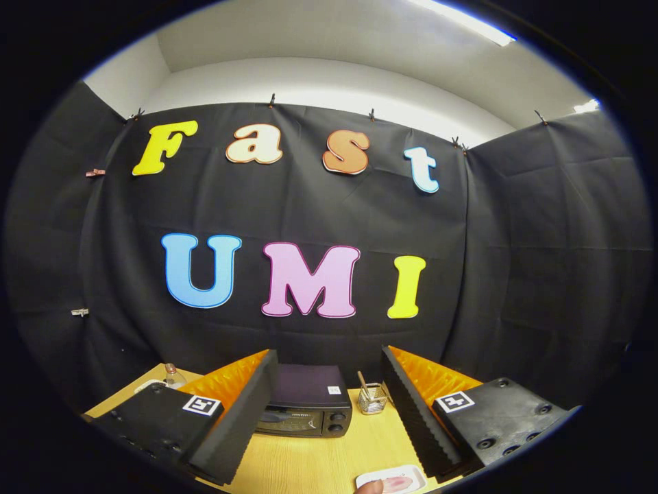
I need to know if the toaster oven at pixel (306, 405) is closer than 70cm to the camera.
Yes.
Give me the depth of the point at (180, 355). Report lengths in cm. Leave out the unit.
67.1
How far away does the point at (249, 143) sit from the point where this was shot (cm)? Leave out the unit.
87.4
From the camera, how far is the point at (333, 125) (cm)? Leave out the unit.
98.1
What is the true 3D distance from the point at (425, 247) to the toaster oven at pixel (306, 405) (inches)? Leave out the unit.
33.8
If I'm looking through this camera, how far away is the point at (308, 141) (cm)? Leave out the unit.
92.6
